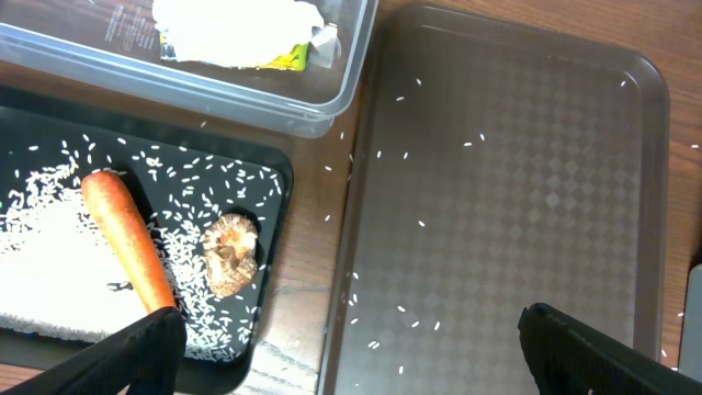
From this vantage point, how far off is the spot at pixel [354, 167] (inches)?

around 12.5 in

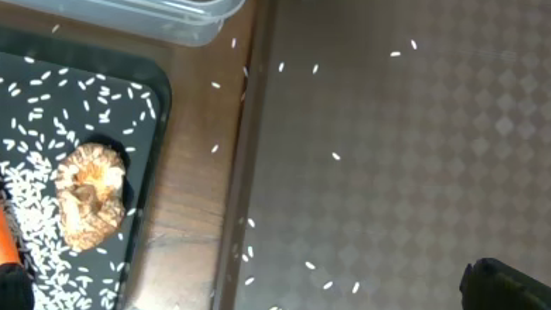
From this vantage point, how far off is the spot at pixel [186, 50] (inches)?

around 12.1 in

